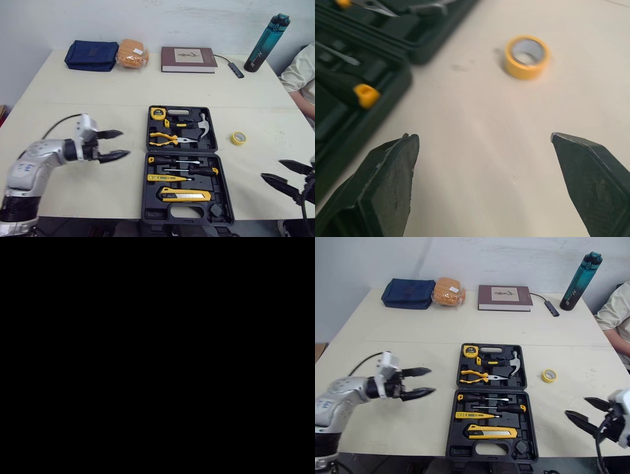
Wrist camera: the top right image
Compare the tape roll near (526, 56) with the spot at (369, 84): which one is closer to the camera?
spot at (369, 84)
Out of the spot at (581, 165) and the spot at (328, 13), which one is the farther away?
spot at (328, 13)
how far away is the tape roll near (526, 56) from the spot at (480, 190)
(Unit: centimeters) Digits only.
15.1
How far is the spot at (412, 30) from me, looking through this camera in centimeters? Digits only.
21.4
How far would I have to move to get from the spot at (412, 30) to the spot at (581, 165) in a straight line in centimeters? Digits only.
21.3
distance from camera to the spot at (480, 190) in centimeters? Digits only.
15.5
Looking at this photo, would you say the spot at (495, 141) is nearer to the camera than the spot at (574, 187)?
nope
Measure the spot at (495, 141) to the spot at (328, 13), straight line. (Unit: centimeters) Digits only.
24.1
